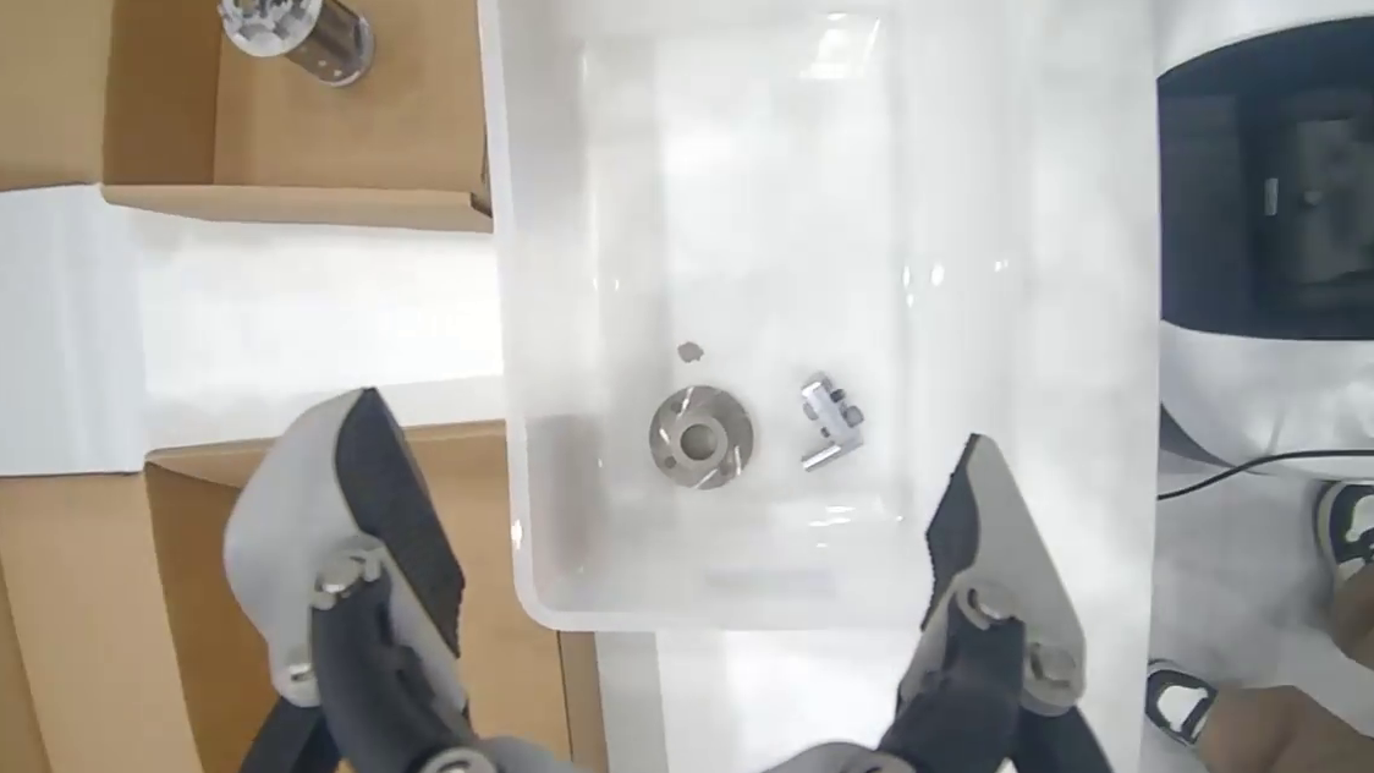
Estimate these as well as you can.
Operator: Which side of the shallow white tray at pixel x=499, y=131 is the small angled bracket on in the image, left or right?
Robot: Right
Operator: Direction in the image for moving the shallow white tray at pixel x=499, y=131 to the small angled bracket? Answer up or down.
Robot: Down
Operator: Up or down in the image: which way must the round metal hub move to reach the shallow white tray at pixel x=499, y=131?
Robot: Up
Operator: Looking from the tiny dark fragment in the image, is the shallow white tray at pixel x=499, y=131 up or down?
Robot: Up
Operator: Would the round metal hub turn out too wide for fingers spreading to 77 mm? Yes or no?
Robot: No
